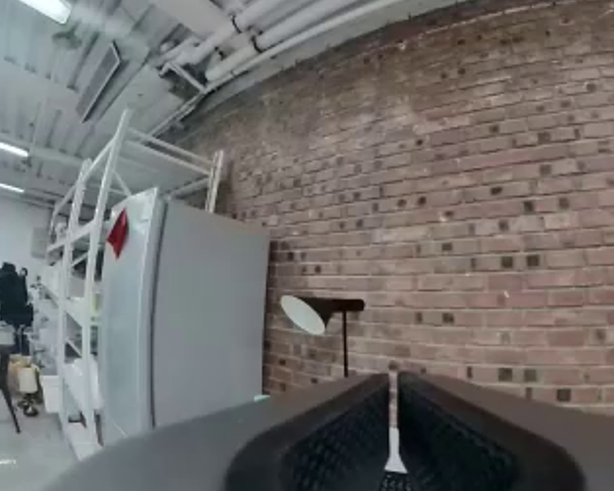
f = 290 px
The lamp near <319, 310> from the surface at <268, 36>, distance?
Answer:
approximately 141.4cm
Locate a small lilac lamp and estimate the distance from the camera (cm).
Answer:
The camera can't see the small lilac lamp from here.
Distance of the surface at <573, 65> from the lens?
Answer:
approximately 65.6cm
